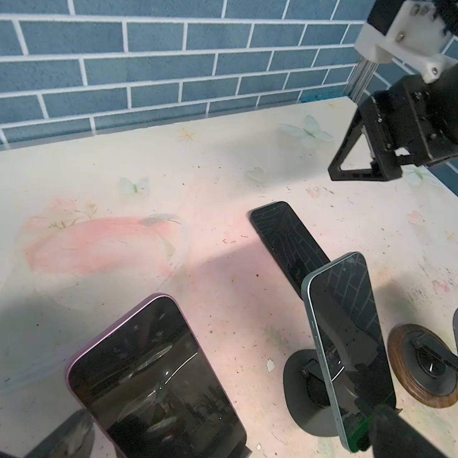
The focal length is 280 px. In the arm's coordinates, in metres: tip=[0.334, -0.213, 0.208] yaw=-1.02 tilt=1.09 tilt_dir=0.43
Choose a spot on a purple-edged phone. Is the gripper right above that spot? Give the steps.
Purple-edged phone: at (141, 377)
Spot straight below the gripper: (187, 446)
Gap right in the picture ≈ -0.034 m
Gap up in the picture ≈ 0.030 m
Picture right, in the arm's axes = (cos(yaw), sin(yaw)) = (cos(-1.02), sin(-1.02)) = (0.523, -0.852)
Picture up, in the arm's axes = (-sin(yaw), cos(yaw)) = (0.852, 0.523)
Move = gap right × picture right + gap up × picture up = -0.034 × (0.523, -0.852) + 0.030 × (0.852, 0.523) = (0.008, 0.045) m
Target = tip + move = (0.334, -0.213) + (0.008, 0.045) = (0.342, -0.168) m
Distance to move = √(0.008² + 0.045²) = 0.046 m
Lined up (within 0.02 m)? 0.046 ≥ 0.02, so no
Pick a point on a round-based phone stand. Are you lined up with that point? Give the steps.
Round-based phone stand: at (305, 389)
Spot straight below the gripper: (187, 446)
Gap right in the picture ≈ 0.133 m
Gap up in the picture ≈ 0.054 m
Picture right, in the arm's axes = (cos(yaw), sin(yaw)) = (cos(-1.02), sin(-1.02)) = (0.523, -0.852)
Picture up, in the arm's axes = (-sin(yaw), cos(yaw)) = (0.852, 0.523)
Move = gap right × picture right + gap up × picture up = 0.133 × (0.523, -0.852) + 0.054 × (0.852, 0.523) = (0.116, -0.085) m
Target = tip + move = (0.334, -0.213) + (0.116, -0.085) = (0.450, -0.298) m
Distance to move = √(0.116² + (-0.085)²) = 0.144 m
Lined up (within 0.02 m)? 0.144 ≥ 0.02, so no
